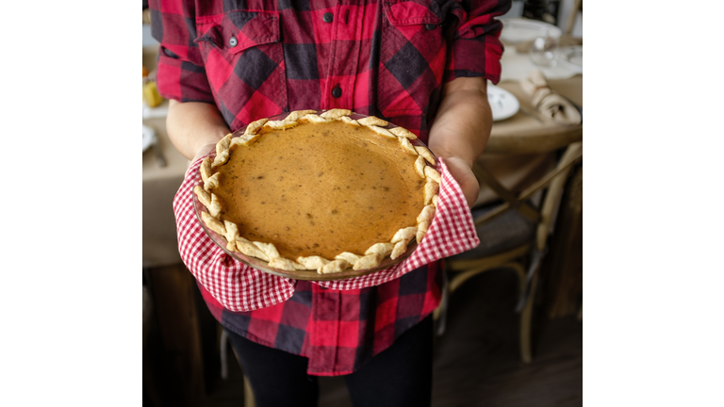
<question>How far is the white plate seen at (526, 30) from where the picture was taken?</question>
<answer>1.62 m</answer>
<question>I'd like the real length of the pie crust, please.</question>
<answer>0.26 m</answer>
